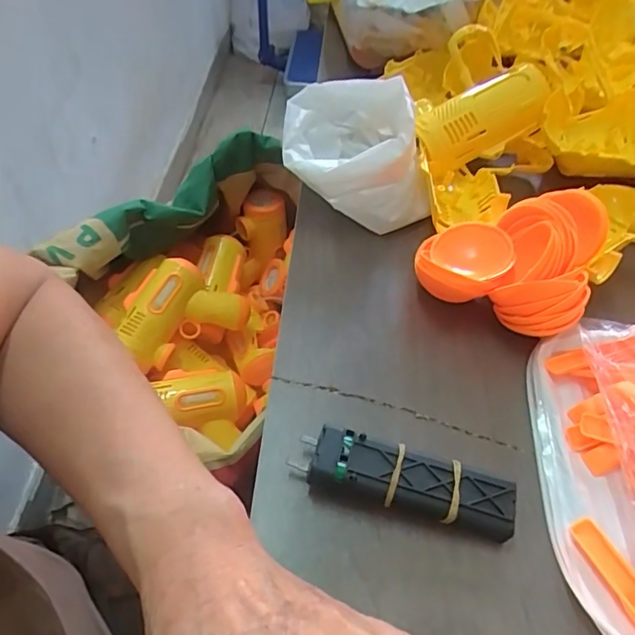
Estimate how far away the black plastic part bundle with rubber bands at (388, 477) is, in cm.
29.0
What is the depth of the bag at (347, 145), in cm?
44.3
